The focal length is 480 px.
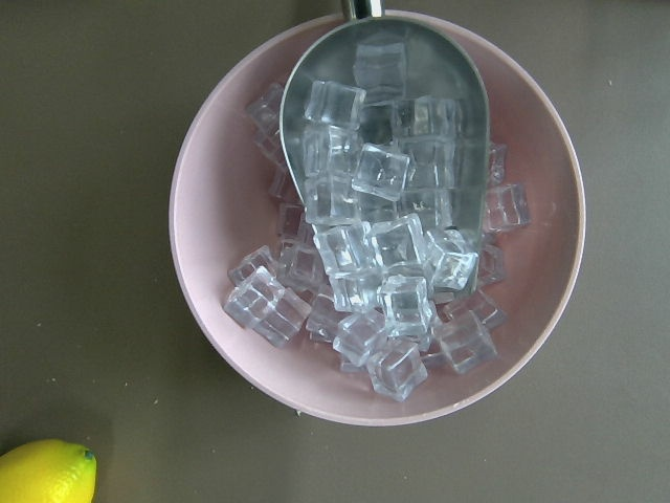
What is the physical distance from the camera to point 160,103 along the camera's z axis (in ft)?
1.10

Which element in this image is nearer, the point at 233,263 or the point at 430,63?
the point at 430,63

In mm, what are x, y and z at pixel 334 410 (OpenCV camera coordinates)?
(-1, 80, 240)

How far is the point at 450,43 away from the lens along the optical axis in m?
0.21

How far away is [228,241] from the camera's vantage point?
11.14 inches

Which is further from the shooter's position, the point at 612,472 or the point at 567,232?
the point at 612,472

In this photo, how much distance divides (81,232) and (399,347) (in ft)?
0.78

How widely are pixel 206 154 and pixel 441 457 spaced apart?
249 millimetres

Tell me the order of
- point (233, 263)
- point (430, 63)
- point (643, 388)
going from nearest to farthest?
1. point (430, 63)
2. point (233, 263)
3. point (643, 388)

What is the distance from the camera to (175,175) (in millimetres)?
236

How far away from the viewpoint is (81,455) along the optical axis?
0.31 m

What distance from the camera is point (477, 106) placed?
0.22 m

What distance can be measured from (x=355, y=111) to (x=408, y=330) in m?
0.11

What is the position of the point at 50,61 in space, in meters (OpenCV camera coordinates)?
(-0.201, -0.132, 0.339)

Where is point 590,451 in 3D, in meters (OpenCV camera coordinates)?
(0.172, 0.136, 0.327)

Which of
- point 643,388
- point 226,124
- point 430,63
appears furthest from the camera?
point 643,388

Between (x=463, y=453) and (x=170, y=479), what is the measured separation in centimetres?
20.2

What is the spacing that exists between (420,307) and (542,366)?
0.14m

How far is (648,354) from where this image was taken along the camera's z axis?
326 millimetres

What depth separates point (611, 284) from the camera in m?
0.33

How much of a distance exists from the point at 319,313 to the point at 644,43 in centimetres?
28.5

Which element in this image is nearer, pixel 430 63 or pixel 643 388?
pixel 430 63

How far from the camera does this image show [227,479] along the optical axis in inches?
13.13
